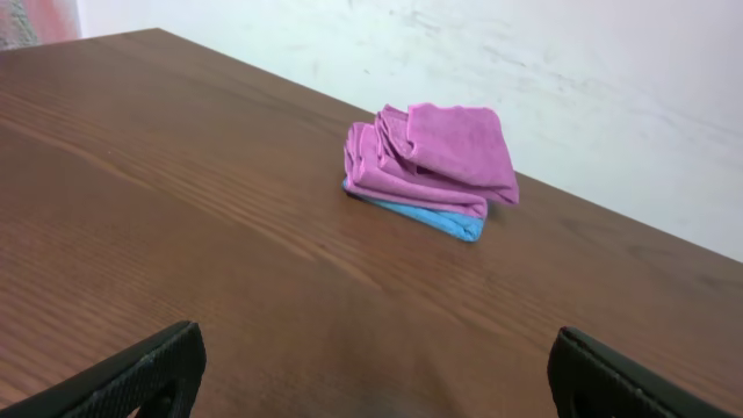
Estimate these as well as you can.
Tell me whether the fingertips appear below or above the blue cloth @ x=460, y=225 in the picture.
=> Below
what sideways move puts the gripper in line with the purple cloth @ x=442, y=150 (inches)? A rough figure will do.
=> Right by 3 in
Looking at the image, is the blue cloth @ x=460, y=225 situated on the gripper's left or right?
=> Right
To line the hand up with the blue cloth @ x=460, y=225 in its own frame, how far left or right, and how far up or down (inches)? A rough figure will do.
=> Right by 4 in, then down by 5 in
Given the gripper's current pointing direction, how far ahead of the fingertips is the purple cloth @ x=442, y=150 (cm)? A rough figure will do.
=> 30 cm
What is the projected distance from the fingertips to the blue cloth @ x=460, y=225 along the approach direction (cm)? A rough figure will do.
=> 28 cm
